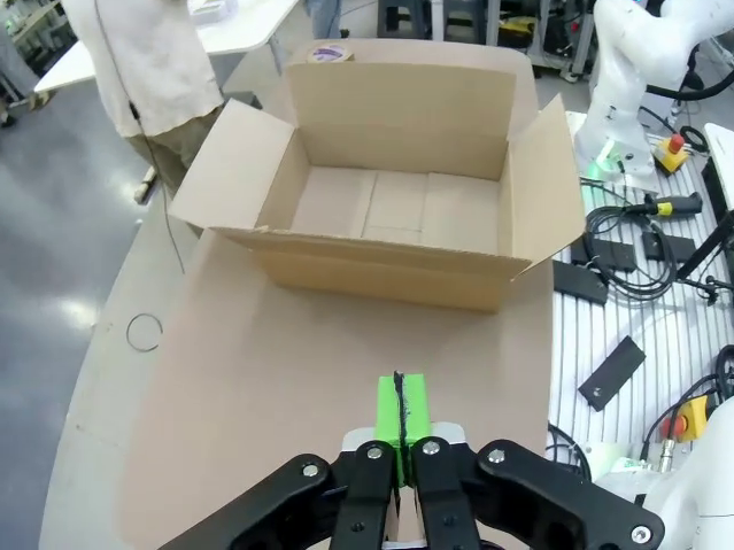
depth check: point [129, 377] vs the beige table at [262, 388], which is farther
point [129, 377]

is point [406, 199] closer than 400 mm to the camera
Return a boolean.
False

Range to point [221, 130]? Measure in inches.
23.4

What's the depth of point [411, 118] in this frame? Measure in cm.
62.9

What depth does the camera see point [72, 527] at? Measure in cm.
123.2

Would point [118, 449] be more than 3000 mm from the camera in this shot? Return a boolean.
False

